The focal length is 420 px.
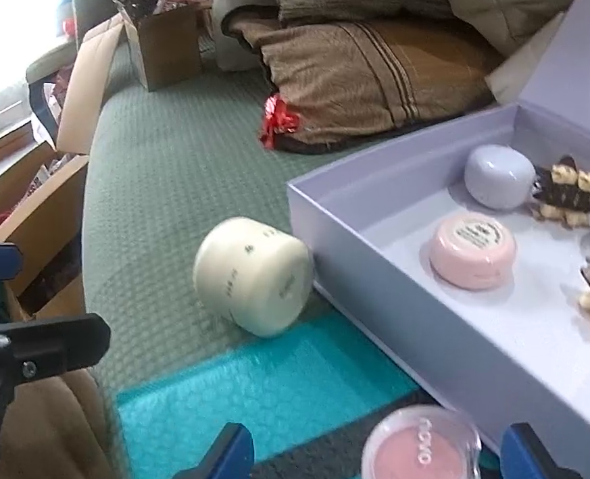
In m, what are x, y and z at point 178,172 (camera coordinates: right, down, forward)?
(-0.107, -0.063, 0.366)

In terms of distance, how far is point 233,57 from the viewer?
54.8 cm

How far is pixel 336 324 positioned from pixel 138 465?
0.416ft

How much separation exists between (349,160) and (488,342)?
0.134m

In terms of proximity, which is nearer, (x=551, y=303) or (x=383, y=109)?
(x=551, y=303)

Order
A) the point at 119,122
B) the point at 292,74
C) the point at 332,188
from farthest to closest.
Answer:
the point at 119,122
the point at 292,74
the point at 332,188

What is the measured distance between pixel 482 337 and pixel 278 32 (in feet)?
1.288

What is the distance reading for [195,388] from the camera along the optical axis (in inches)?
7.78

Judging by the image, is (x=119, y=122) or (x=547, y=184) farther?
(x=119, y=122)

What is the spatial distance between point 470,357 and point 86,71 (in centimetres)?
81.8

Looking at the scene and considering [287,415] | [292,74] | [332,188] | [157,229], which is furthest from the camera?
[292,74]

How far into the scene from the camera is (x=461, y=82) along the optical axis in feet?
1.184

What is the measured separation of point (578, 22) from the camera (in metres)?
0.257

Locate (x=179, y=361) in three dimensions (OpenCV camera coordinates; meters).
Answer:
(-0.065, 0.063, 0.214)

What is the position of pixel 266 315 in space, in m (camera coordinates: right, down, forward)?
(-0.014, 0.037, 0.201)

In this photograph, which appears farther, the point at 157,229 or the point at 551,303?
the point at 157,229

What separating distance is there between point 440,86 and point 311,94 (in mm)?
120

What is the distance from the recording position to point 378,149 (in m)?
0.239

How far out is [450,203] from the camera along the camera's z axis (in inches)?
10.85

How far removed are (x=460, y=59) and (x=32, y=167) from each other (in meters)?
0.756

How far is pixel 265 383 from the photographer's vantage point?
19.5 cm

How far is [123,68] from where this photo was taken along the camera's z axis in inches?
25.77

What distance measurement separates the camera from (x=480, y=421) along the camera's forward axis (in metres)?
0.151
